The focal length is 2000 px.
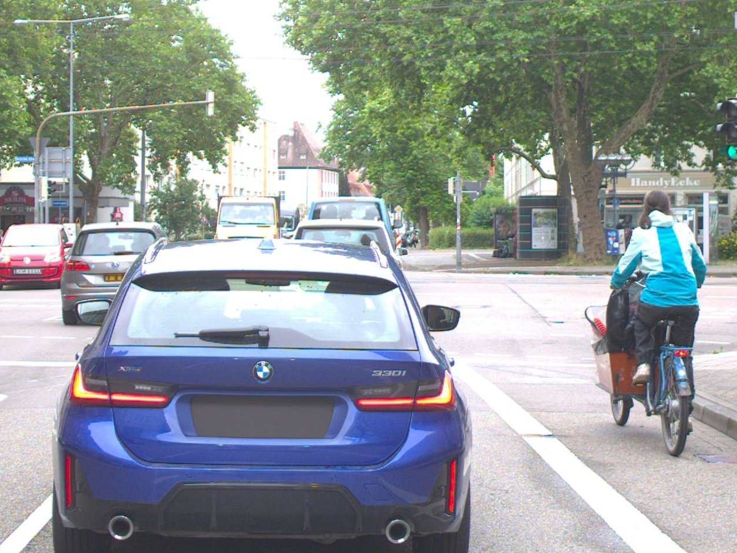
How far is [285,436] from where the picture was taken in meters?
7.86

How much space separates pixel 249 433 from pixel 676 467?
601 centimetres

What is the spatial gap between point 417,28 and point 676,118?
52.2 feet

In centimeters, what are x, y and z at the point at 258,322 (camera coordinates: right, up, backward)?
(-48, -20, -873)

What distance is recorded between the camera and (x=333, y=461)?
780 centimetres

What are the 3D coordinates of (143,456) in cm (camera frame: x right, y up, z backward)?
(-89, -70, -787)

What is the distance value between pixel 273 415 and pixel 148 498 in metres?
0.59

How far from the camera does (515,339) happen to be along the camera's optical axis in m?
27.5

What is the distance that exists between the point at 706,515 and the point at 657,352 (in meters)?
3.29

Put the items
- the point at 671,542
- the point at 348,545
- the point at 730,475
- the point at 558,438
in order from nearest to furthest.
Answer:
1. the point at 348,545
2. the point at 671,542
3. the point at 730,475
4. the point at 558,438

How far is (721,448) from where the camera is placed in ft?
46.9

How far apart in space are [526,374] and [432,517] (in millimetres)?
13602

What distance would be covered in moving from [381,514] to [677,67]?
64856 mm

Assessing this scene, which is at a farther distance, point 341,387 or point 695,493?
point 695,493

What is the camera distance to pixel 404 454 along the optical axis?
7844 millimetres

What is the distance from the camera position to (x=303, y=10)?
70496mm

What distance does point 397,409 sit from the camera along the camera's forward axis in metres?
7.79

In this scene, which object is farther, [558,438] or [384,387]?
[558,438]

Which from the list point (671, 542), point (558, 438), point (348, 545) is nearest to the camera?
point (348, 545)

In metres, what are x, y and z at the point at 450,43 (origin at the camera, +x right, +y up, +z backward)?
(2.69, 7.60, -65.50)

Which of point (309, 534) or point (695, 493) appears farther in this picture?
point (695, 493)

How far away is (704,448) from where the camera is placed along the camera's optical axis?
518 inches

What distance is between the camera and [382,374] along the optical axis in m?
7.79
